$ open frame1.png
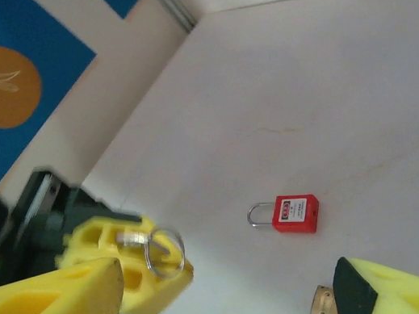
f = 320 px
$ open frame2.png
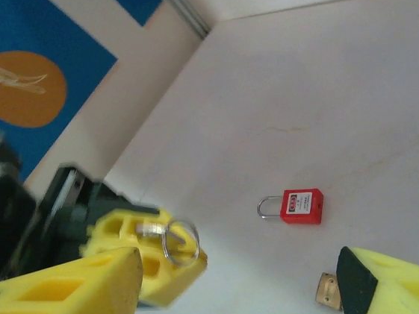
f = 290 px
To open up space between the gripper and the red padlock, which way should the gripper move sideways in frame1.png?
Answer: Left.
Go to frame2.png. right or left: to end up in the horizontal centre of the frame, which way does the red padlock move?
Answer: Left.
